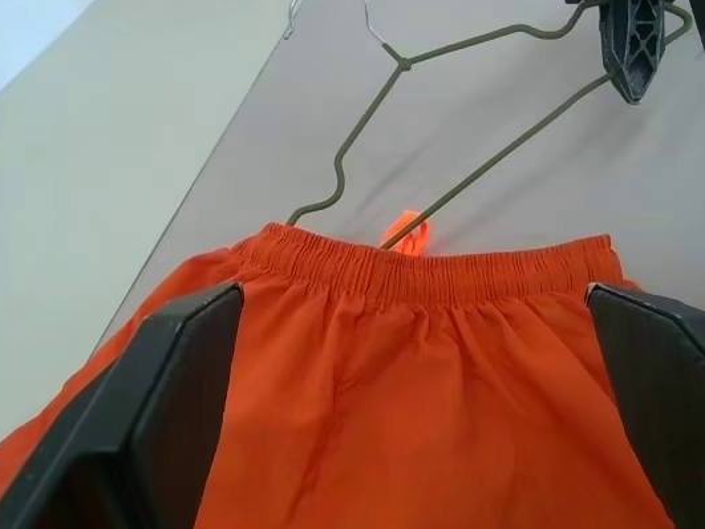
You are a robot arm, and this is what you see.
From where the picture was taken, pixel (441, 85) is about 41.1 centimeters away.
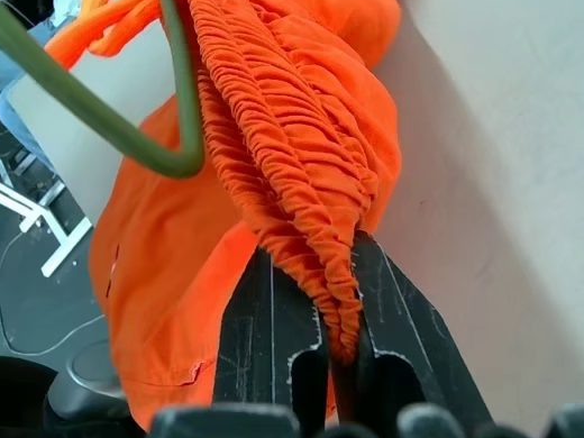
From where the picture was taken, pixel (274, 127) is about 7.4 centimeters away.
